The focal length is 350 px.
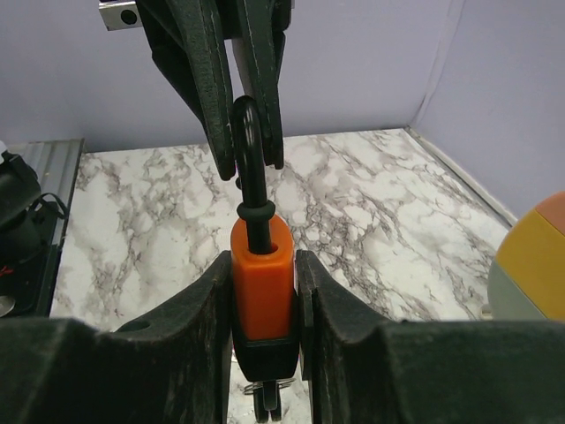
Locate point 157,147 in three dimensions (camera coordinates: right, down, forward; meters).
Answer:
(-0.266, -0.140, 0.728)

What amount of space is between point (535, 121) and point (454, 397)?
0.699m

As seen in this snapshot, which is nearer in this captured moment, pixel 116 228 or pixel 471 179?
pixel 116 228

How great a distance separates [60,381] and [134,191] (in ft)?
1.969

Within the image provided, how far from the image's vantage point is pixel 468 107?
0.702m

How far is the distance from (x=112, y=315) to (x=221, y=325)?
38.5cm

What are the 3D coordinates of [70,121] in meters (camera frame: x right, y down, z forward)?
(-0.403, -0.173, 0.647)

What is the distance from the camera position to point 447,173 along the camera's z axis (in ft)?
2.342

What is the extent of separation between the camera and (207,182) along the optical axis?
2.029ft

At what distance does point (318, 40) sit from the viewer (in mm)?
671

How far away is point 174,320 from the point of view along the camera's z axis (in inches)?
2.99

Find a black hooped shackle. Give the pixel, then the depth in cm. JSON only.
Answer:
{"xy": [250, 150], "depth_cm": 9.4}

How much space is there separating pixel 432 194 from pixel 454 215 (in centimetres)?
5.9

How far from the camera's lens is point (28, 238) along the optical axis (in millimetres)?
440

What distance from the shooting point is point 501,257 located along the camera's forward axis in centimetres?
40.0

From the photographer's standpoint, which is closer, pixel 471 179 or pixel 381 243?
pixel 381 243

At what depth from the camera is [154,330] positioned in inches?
2.65

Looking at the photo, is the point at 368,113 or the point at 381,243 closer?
the point at 381,243
